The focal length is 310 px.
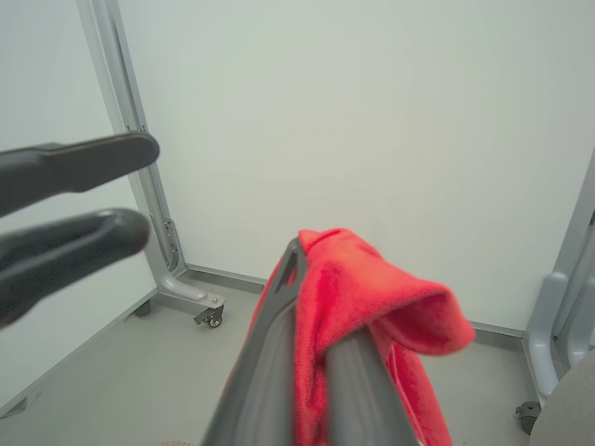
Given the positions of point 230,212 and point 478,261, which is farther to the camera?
point 230,212

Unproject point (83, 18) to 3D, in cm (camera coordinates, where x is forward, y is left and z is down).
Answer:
(56.1, 40.8, -39.1)

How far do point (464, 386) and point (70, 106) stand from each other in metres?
0.94

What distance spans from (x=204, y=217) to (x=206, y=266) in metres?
0.17

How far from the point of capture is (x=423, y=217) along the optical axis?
1.964ft

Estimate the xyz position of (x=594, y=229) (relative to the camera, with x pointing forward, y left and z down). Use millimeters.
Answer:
(495, -506, 11)

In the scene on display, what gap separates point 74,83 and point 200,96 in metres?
0.24

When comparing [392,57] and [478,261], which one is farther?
[478,261]

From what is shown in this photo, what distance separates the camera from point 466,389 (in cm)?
59.0

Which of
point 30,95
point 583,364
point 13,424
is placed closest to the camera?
point 583,364

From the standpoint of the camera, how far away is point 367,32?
1.648ft

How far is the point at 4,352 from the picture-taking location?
521 mm

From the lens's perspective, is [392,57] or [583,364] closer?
[583,364]

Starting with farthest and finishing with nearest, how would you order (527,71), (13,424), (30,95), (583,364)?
(13,424) > (30,95) > (527,71) > (583,364)

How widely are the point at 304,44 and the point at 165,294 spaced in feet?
2.35

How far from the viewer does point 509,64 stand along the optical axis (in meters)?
0.45

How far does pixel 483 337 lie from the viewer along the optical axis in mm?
686

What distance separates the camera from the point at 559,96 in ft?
1.44

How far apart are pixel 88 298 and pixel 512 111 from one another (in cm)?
88.5

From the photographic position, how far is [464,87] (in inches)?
19.03

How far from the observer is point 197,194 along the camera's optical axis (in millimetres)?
795

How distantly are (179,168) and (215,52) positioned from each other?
0.30 meters

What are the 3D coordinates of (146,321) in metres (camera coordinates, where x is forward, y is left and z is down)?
(0.818, 0.406, 0.268)
